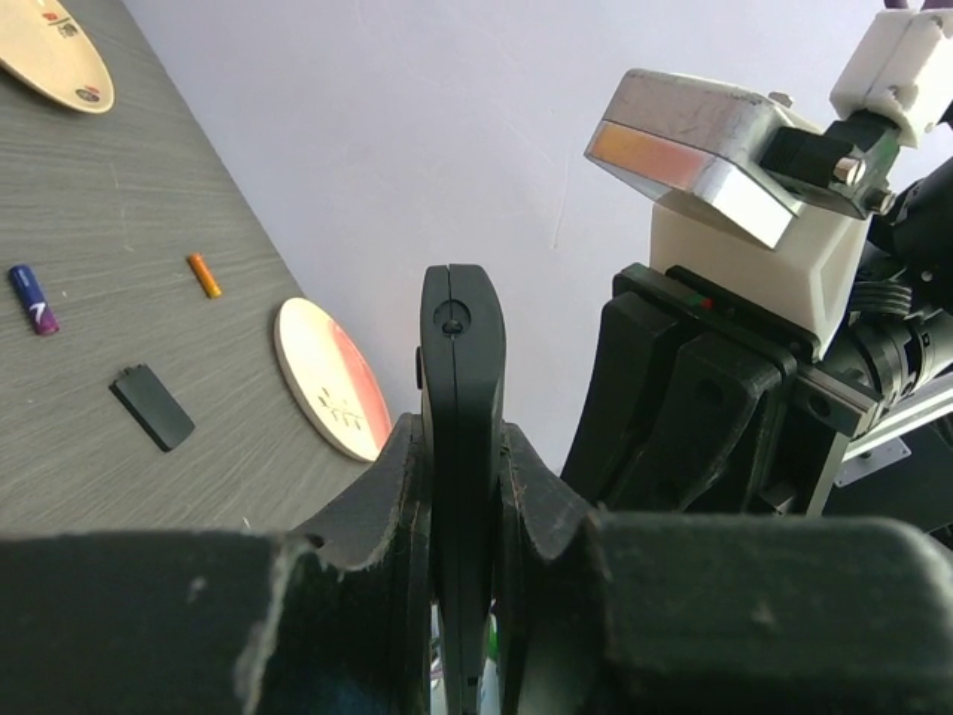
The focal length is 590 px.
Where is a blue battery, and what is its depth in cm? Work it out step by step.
Pixel: (24, 282)
Opposite edges: (15, 265), (50, 335)
Size in pixels = √((50 − 15)² + (335 − 265)²) = 78 px
Actual size ≈ 4.5 cm
Depth = focal length × actual size ÷ size in pixels = 590 × 4.5 ÷ 78 = 34.0 cm
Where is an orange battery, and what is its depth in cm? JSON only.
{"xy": [197, 261], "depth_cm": 52.7}
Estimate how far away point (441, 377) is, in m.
0.090
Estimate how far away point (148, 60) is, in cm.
66.4
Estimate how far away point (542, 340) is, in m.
0.794
